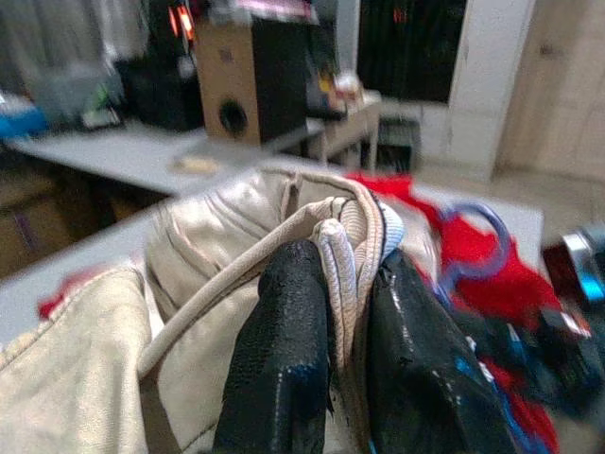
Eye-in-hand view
[request] Calculate the distance from the point at (x=192, y=167) to the point at (x=329, y=302).
A) 50.0 cm
B) 92.4 cm
C) 27.1 cm
D) 170.8 cm
[reply] B)
[request] Does the point at (x=264, y=197) appear closer to the camera than the point at (x=192, y=167) in this picture?
A) No
B) Yes
[reply] B)
[request] For this image, determine the depth of the point at (x=259, y=251).
A) 10.9 cm
B) 48.1 cm
C) 22.9 cm
[reply] A)
[request] Can you measure the point at (x=264, y=197) to the point at (x=259, y=251)?
A) 1.7 cm
B) 0.8 cm
C) 3.8 cm
[reply] C)
[request] Is the camera closer to the point at (x=284, y=250) than to the point at (x=184, y=170)?
A) Yes
B) No
[reply] A)
[request] How much distance separates the camera from the point at (x=329, y=302)?
A) 7.2 cm
B) 12.7 cm
C) 22.5 cm
[reply] A)
[request] What's the camera's distance to the point at (x=296, y=327)?
A) 6.2 cm
B) 11.4 cm
[reply] A)
